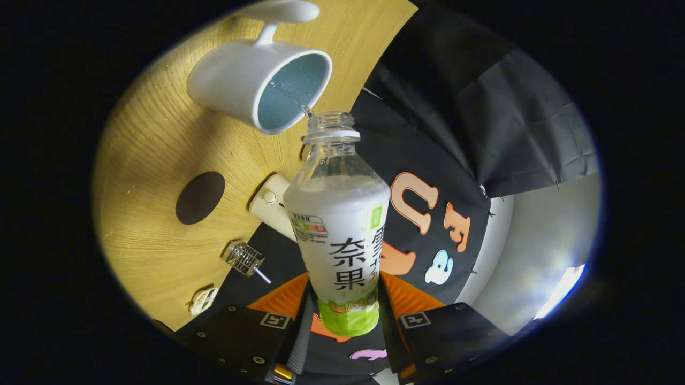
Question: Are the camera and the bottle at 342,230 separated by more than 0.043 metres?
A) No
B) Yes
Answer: B

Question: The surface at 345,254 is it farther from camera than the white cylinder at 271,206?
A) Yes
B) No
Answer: B

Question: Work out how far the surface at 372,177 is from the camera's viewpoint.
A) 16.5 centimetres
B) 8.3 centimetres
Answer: B

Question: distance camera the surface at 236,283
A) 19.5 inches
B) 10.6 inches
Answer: A

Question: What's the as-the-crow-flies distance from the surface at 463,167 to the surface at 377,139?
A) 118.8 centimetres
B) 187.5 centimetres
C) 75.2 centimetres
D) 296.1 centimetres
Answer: C

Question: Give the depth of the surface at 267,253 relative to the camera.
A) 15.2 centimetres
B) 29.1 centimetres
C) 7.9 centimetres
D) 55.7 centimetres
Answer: D

